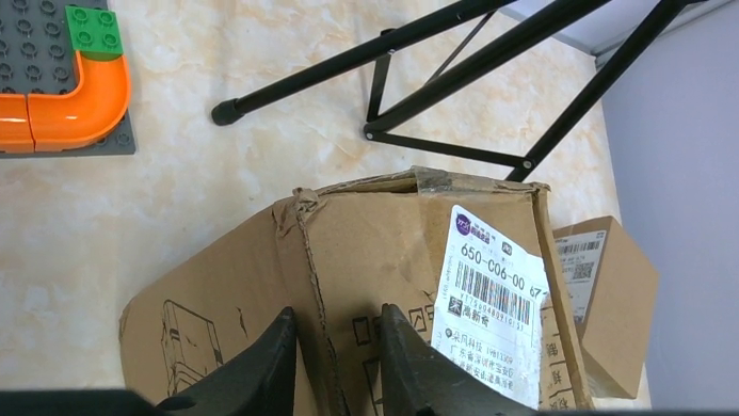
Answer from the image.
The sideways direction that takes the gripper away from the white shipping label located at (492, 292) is left.
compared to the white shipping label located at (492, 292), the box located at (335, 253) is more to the left in this shot.
